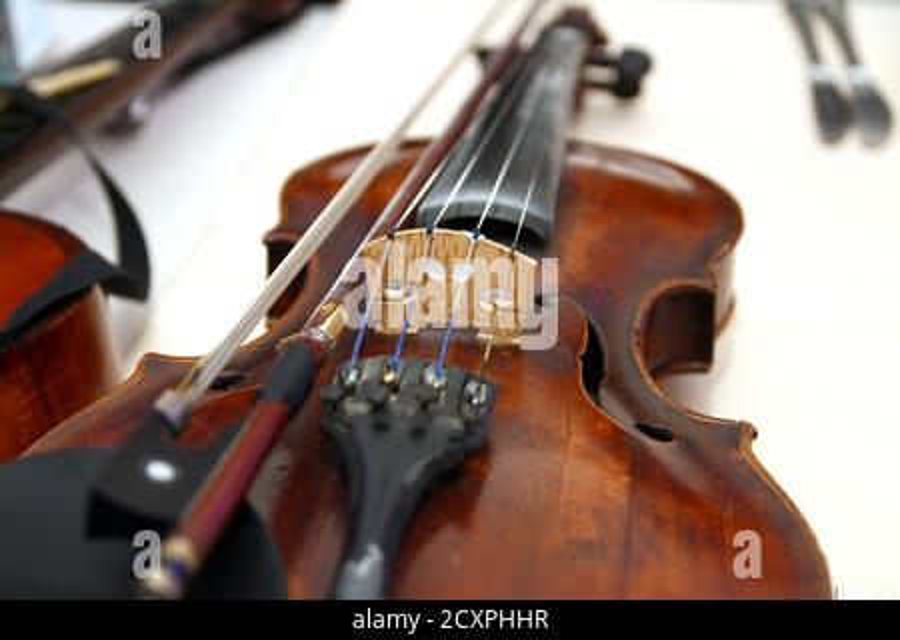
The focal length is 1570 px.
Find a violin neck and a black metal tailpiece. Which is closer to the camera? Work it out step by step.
Violin neck: pixel (515, 149), depth ≈ 48.9 cm
Black metal tailpiece: pixel (397, 453), depth ≈ 34.3 cm
Comparison: 34.3 < 48.9
Closer: black metal tailpiece
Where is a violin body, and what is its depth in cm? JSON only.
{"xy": [553, 415], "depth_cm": 37.5}
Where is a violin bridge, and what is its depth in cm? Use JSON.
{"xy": [449, 285], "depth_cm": 40.1}
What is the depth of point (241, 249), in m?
0.569
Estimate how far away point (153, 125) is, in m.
0.672
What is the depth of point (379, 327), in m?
0.399
